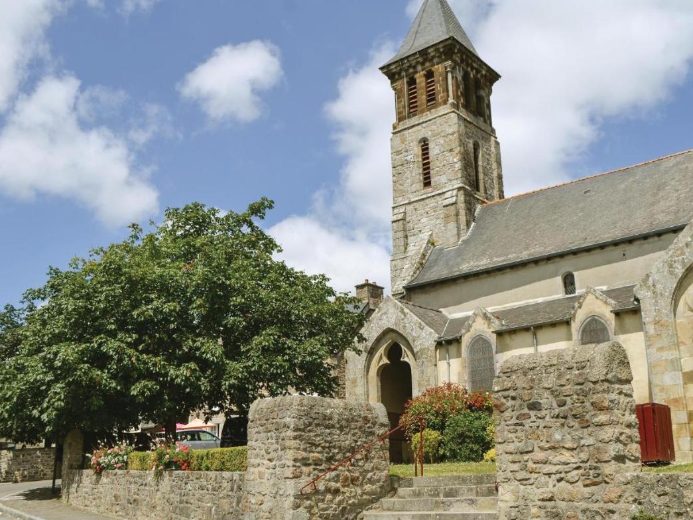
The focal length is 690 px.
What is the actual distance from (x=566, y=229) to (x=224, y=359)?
1351 centimetres

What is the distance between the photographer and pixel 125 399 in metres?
17.9

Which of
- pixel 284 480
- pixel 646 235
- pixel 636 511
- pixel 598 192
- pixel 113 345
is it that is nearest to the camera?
pixel 636 511

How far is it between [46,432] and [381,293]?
1876 cm

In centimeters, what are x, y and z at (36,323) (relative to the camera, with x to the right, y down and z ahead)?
(-882, 180, 1986)

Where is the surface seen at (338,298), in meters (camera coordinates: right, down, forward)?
(-0.24, 1.16, 21.00)

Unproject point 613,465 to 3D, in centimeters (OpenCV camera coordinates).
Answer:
(278, 214, 715)

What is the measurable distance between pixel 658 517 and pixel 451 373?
1598 centimetres

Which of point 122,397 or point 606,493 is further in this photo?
point 122,397

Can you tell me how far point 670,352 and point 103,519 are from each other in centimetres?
1410

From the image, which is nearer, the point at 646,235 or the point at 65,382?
the point at 65,382

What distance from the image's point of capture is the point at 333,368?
20541mm

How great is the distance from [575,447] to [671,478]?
3.23ft

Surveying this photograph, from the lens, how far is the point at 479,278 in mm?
25231

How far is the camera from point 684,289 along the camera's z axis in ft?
57.7

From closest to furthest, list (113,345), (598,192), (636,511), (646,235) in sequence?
(636,511)
(113,345)
(646,235)
(598,192)

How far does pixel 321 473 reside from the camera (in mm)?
11040

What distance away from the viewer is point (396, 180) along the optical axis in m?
32.6

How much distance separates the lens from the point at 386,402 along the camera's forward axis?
84.8ft

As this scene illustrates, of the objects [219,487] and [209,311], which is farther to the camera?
[209,311]

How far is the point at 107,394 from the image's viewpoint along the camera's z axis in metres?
18.1

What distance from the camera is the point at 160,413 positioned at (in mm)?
17873

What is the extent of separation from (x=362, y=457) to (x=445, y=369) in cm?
1145
